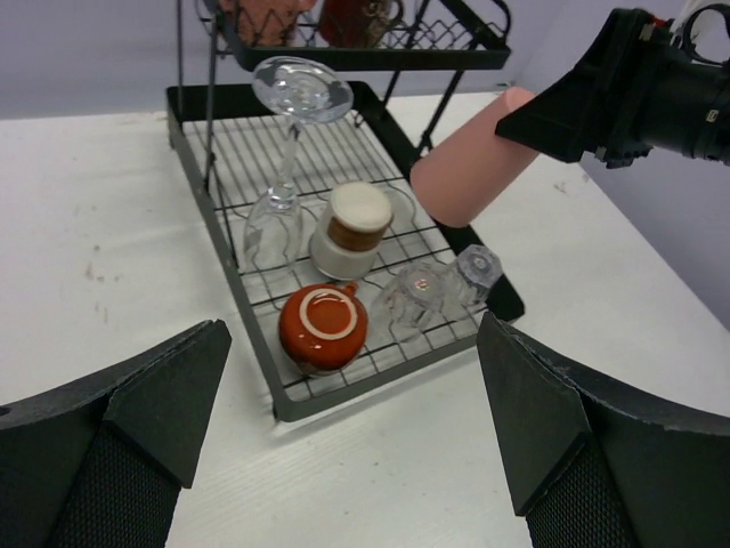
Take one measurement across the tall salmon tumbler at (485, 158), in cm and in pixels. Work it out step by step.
True span ≈ 7.0 cm
Opposite edges: (460, 128), (507, 185)
Span in pixels = √((507 - 460)² + (185 - 128)²) = 74 px
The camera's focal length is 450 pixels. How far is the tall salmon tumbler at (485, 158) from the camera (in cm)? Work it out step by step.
Depth = focal length · true span / span in pixels = 450 · 7.0 / 74 = 42.6 cm
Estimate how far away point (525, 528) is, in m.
0.422
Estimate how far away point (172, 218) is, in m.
0.497
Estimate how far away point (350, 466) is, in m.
0.408
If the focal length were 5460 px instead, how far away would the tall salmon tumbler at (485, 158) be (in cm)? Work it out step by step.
Depth = focal length · true span / span in pixels = 5460 · 7.0 / 74 = 516.5 cm
